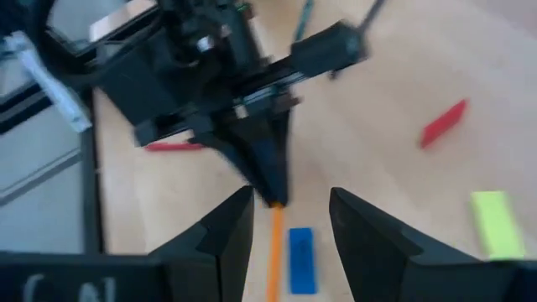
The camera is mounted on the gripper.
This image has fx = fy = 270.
Q: Sideways, where's the pencil at (274,252) compared to the fingertips in cm? Tell me briefly.
A: Should be 0.5 cm to the left.
Q: Suppose you drive the end effector forward by 5 cm. Would you still come up short of the pencil at (274,252)?
A: yes
Q: What vertical correction in the tool frame aligns the tool tip with the pencil at (274,252) in cm? Tell me briefly.
A: Target offset 11.0 cm down.
